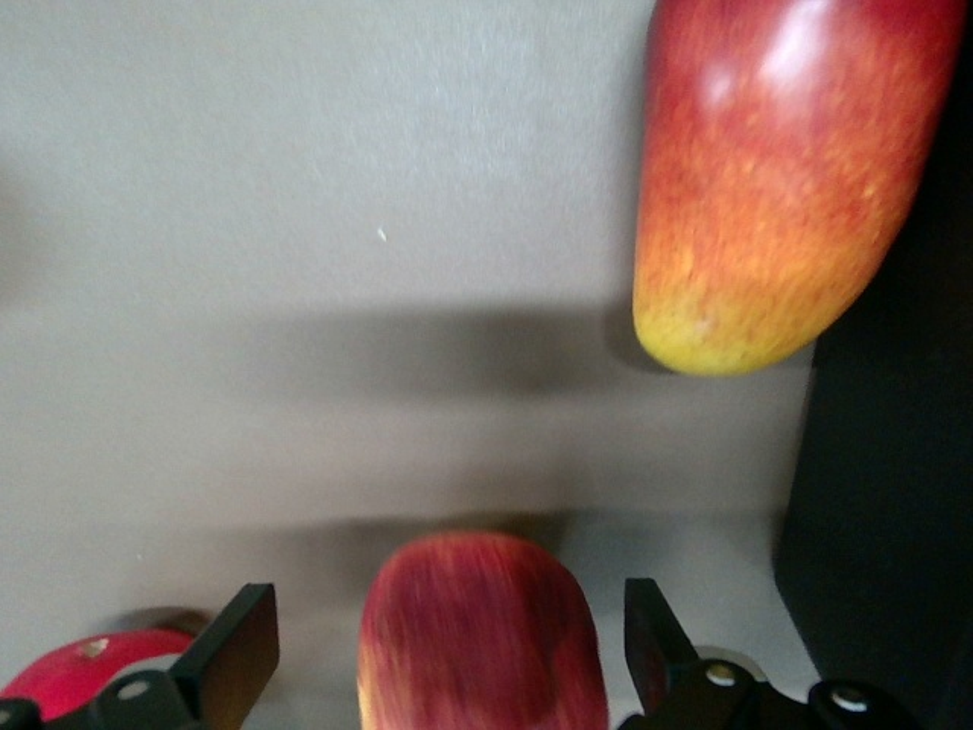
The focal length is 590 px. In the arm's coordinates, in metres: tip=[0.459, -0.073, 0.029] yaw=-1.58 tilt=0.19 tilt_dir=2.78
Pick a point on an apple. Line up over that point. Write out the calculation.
Apple: at (479, 639)
Spot straight below the gripper: (454, 594)
Offset right in the picture: about 0.009 m
Offset up in the picture: about 0.006 m (measured parallel to the ground, though from here the point appears below the landing spot)
Picture right, in the arm's axes = (cos(yaw), sin(yaw)) = (cos(-1.58), sin(-1.58)) = (-0.009, -1.000)
Picture up, in the arm's axes = (-sin(yaw), cos(yaw)) = (1.000, -0.009)
Move = offset right * picture right + offset up * picture up = 0.009 * (-0.009, -1.000) + 0.006 * (1.000, -0.009) = (0.006, -0.009) m
New position = tip + move = (0.459, -0.073) + (0.006, -0.009) = (0.465, -0.082) m
Distance to move = sqrt(0.006^2 + (-0.009)^2) = 0.011 m
Lined up to begin with (within 0.02 m)? 0.011 < 0.02, so yes
